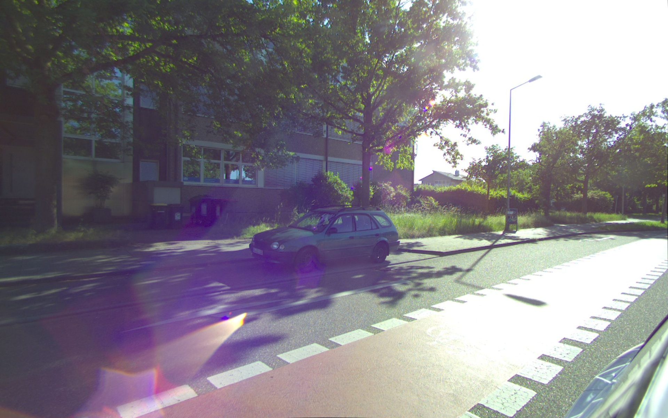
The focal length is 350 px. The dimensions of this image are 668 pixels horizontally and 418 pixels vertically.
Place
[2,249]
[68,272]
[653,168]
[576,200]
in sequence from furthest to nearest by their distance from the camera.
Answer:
[576,200]
[653,168]
[2,249]
[68,272]

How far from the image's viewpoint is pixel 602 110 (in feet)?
125

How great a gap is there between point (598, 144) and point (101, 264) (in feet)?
151

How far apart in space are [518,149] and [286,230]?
69.2 feet

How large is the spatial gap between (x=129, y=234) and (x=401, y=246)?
30.6 ft

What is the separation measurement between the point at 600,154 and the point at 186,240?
41374 mm

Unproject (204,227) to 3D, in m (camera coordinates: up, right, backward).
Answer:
(-0.90, -5.22, -14.40)

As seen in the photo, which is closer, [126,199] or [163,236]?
[163,236]

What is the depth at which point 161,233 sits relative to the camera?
40.9 ft

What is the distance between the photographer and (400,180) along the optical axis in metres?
31.0

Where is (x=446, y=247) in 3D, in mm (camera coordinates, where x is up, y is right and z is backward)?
(-1366, 3929, -11549)

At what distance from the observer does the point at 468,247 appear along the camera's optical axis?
1201 cm

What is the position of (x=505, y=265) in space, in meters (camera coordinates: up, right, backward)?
(-1.53, 4.63, -9.08)

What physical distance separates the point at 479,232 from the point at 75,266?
54.1ft

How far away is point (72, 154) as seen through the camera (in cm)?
1705

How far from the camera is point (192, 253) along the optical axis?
899 centimetres

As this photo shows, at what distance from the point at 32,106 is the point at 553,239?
20.0m

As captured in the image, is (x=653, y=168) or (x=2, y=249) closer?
(x=2, y=249)

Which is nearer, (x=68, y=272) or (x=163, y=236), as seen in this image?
(x=68, y=272)

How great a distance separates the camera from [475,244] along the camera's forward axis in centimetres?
1261

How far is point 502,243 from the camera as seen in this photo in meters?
13.7

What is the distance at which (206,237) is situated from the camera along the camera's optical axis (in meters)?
11.9

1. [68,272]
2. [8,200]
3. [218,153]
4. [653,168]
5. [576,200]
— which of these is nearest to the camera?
[68,272]
